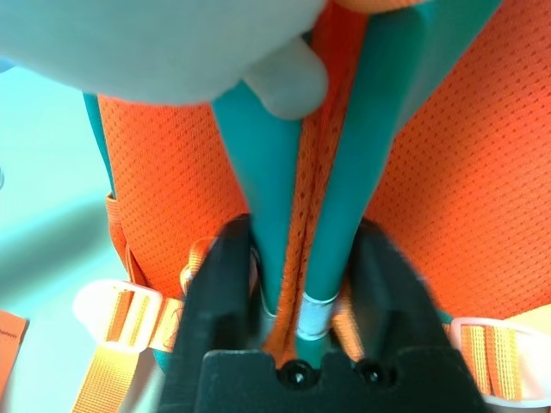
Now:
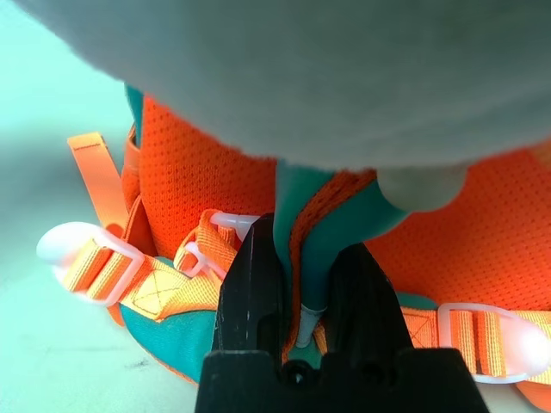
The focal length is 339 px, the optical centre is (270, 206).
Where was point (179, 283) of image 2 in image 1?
out of view
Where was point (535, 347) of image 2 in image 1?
out of view
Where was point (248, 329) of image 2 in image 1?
on the gripper
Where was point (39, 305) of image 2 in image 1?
out of view
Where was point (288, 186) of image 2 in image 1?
moved
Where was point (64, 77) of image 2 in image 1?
out of view
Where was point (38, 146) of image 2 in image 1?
out of view
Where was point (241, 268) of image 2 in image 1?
on the gripper
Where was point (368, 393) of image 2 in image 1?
on the gripper
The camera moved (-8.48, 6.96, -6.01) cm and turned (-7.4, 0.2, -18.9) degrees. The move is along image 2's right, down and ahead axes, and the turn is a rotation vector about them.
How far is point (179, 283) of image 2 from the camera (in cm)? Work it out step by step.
In image 1: out of view, so can't triangulate
Depth ≈ 13.0 cm
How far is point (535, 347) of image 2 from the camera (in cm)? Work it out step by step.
In image 1: out of view, so can't triangulate
Depth ≈ 12.2 cm
